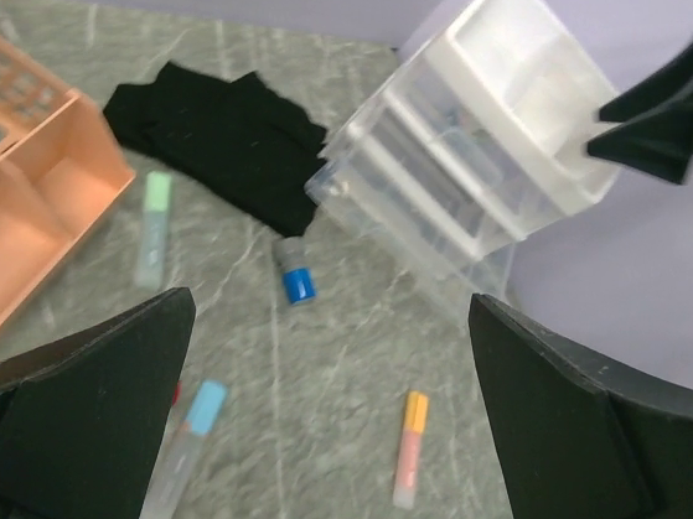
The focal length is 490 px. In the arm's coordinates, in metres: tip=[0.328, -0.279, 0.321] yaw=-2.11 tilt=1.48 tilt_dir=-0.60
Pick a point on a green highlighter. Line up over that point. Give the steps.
Green highlighter: at (150, 263)
Where the gripper would land: (109, 447)
Error right in the picture ≈ -0.009 m (as if seen from straight overhead; perspective puts the point's pixel right of the landing spot)
Error up in the picture ≈ 0.148 m
Picture right, in the arm's axes = (cos(yaw), sin(yaw)) = (cos(-2.11), sin(-2.11)) = (-0.513, -0.858)
Picture up, in the arm's axes = (-sin(yaw), cos(yaw)) = (0.858, -0.513)
Move = error right × picture right + error up × picture up = -0.009 × (-0.513, -0.858) + 0.148 × (0.858, -0.513) = (0.132, -0.068) m
Target = tip + move = (0.328, -0.279) + (0.132, -0.068) = (0.460, -0.347) m
Distance to move = √(0.132² + (-0.068)²) = 0.148 m
Already lined up (within 0.02 m)? 0.148 ≥ 0.02, so no
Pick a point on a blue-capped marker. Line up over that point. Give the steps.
Blue-capped marker: at (289, 250)
Where the gripper would land: (109, 447)
Error right in the picture ≈ 0.123 m
Error up in the picture ≈ 0.210 m
Picture right, in the arm's axes = (cos(yaw), sin(yaw)) = (cos(-2.11), sin(-2.11)) = (-0.513, -0.858)
Picture up, in the arm's axes = (-sin(yaw), cos(yaw)) = (0.858, -0.513)
Move = error right × picture right + error up × picture up = 0.123 × (-0.513, -0.858) + 0.210 × (0.858, -0.513) = (0.117, -0.213) m
Target = tip + move = (0.328, -0.279) + (0.117, -0.213) = (0.445, -0.492) m
Distance to move = √(0.117² + (-0.213)²) = 0.243 m
Already lined up (within 0.02 m)? 0.243 ≥ 0.02, so no
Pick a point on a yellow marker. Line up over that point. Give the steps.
Yellow marker: at (404, 494)
Where the gripper would land: (109, 447)
Error right in the picture ≈ 0.278 m
Error up in the picture ≈ -0.013 m
Picture right, in the arm's axes = (cos(yaw), sin(yaw)) = (cos(-2.11), sin(-2.11)) = (-0.513, -0.858)
Picture up, in the arm's axes = (-sin(yaw), cos(yaw)) = (0.858, -0.513)
Move = error right × picture right + error up × picture up = 0.278 × (-0.513, -0.858) + (-0.013) × (0.858, -0.513) = (-0.154, -0.232) m
Target = tip + move = (0.328, -0.279) + (-0.154, -0.232) = (0.174, -0.511) m
Distance to move = √((-0.154)² + (-0.232)²) = 0.278 m
Already lined up (within 0.02 m)? 0.278 ≥ 0.02, so no
